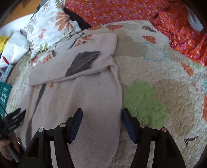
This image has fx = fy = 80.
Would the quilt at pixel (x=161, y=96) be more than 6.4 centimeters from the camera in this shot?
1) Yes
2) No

1

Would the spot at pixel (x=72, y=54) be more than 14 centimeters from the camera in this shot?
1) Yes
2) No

1

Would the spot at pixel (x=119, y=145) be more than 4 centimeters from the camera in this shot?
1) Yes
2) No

1

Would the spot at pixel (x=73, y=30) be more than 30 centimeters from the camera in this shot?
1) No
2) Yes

2

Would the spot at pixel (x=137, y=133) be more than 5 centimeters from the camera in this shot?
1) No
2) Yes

2

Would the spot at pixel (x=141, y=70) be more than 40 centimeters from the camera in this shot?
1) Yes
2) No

2

